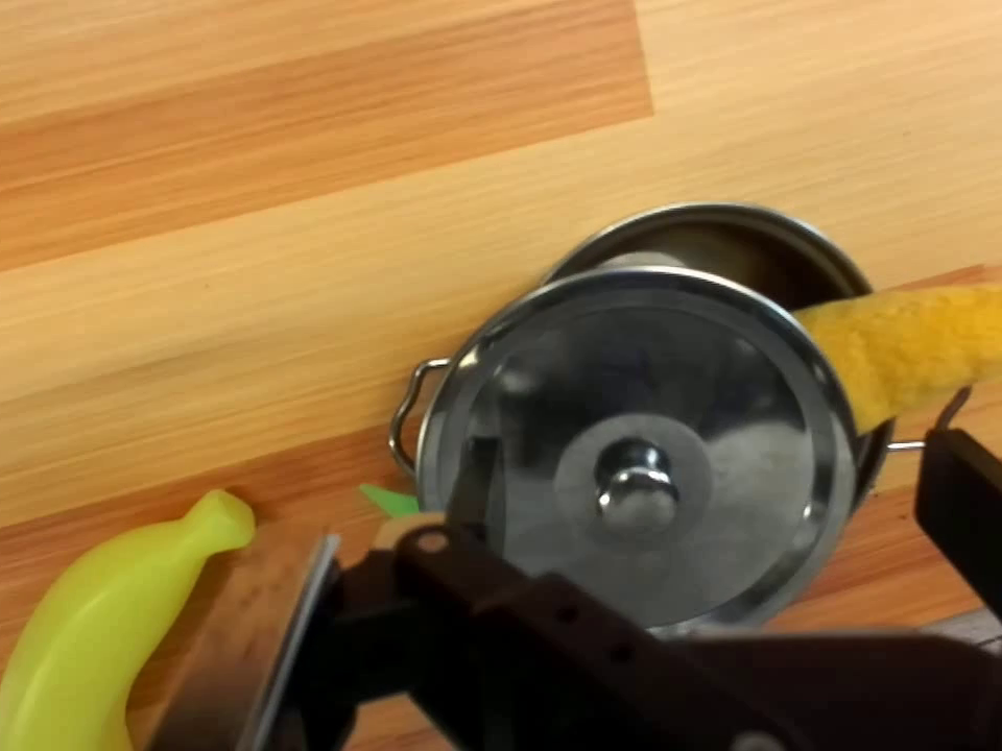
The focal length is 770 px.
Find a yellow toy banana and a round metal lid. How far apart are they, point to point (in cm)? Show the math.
Yellow toy banana: pixel (105, 613), depth ≈ 18.6 cm
Round metal lid: pixel (648, 384), depth ≈ 16.5 cm
Gap in the image plane ≈ 14.1 cm
Depth gap = 18.6 − 16.5 = 2.1 cm
Total distance = √(gap in the image plane² + depth gap²) = √(14.1² + 2.1²) = 14.3 cm
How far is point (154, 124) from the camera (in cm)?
18.2
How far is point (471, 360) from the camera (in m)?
0.166
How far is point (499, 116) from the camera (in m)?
0.193
